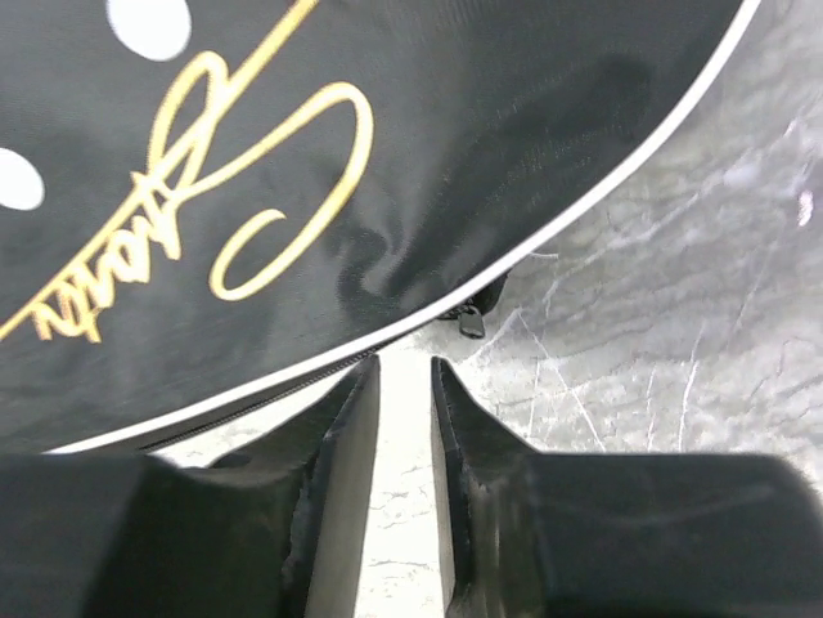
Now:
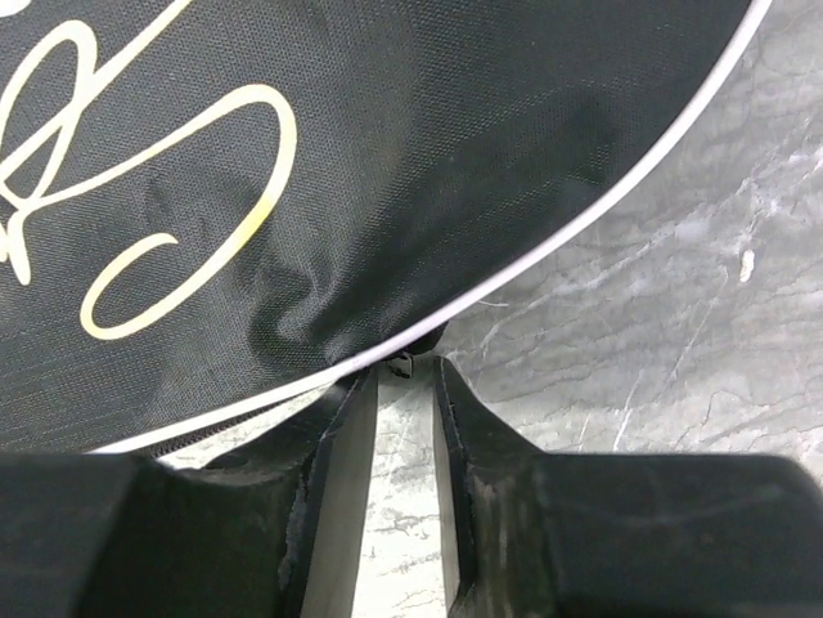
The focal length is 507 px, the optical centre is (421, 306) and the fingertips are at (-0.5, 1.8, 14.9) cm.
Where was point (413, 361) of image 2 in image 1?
[481, 317]
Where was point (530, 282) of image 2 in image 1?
[584, 238]
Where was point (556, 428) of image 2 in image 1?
[622, 381]
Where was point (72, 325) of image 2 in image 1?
[207, 289]
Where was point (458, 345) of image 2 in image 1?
[522, 302]
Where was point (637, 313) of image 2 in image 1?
[693, 262]
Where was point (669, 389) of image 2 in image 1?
[735, 339]
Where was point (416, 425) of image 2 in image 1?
[488, 382]
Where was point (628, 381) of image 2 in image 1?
[691, 332]
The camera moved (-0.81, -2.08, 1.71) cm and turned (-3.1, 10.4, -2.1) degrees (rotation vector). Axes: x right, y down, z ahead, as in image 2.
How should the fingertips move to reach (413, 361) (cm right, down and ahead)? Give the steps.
Match in image 1: (481, 317)
Lens distortion: small
With the camera's turn undone = (481, 317) rotated by (3.1, -10.4, 2.1) degrees = (389, 290)
Shift in y = 290 - 361 = -71 px
Pixels from centre = 290 - 306 = -16 px
Depth = (focal length · move down - pixels from centre · move ahead) / shift = (507 · (-2.08) - (-16) · 1.71) / (-71) = (-1054.56 - (-27.36)) / (-71) = -1027.2 / (-71) = 14.5 cm
Right of the camera = (x - centre x) · depth / focal length = (413 - 421) · 14.5 / 507 = -0.2 cm
Down from the camera = (y - centre y) · depth / focal length = (361 - 306) · 14.5 / 507 = 1.6 cm
From the fingertips = (right, down, depth) - fingertips = (-0.2, 1.6, 14.5) - (-0.5, 1.8, 14.9) = (0.3, -0.2, -0.4) cm
Between the fingers? yes
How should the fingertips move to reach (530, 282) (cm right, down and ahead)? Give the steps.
Match in image 1: (584, 238)
Lens distortion: small
With the camera's turn undone = (584, 238) rotated by (3.1, -10.4, 2.1) degrees = (491, 217)
Shift in y = 217 - 282 = -65 px
Pixels from centre = 217 - 306 = -89 px
Depth = (focal length · move down - pixels from centre · move ahead) / shift = (507 · (-2.08) - (-89) · 1.71) / (-65) = (-1054.56 - (-152.19)) / (-65) = -902.37 / (-65) = 13.9 cm
Right of the camera = (x - centre x) · depth / focal length = (530 - 421) · 13.9 / 507 = 3.0 cm
Down from the camera = (y - centre y) · depth / focal length = (282 - 306) · 13.9 / 507 = -0.7 cm
From the fingertips = (right, down, depth) - fingertips = (3.0, -0.7, 13.9) - (-0.5, 1.8, 14.9) = (3.5, -2.5, -1.0) cm
Between the fingers? no
